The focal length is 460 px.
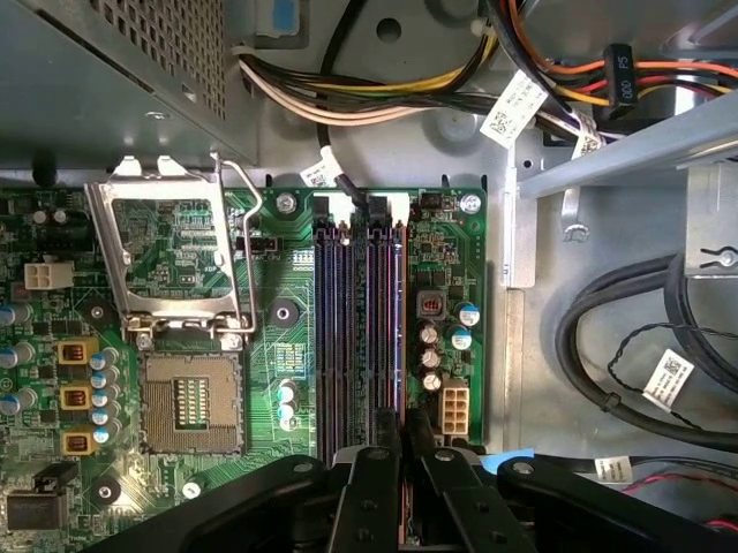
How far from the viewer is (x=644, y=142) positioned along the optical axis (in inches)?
3.86

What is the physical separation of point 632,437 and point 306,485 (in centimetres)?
16.8

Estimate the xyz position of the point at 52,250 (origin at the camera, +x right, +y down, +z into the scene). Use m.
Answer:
(-0.125, -0.012, 0.178)

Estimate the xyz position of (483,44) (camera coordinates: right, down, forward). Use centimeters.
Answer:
(4.0, -8.3, 15.9)

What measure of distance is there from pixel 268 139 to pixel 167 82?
3.32 inches

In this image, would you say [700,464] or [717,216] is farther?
[700,464]

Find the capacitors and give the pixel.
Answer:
[462, 339]

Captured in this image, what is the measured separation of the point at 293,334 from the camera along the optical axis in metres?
0.18

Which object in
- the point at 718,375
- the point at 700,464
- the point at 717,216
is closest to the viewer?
the point at 717,216

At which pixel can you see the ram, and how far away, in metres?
(398,334), 0.168 metres

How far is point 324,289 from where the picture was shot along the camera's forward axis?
0.17 metres

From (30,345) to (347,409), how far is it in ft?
0.43

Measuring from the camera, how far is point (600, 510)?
8.8 centimetres

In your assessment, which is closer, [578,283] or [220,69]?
[220,69]

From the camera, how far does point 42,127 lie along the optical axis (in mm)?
121

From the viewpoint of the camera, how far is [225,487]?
0.10 meters

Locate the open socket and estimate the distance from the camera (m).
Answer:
[190, 403], 0.184 m

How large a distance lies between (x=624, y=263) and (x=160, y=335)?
19.5 centimetres

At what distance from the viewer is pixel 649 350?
0.20 metres

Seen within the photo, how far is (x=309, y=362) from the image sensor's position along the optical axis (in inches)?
7.21
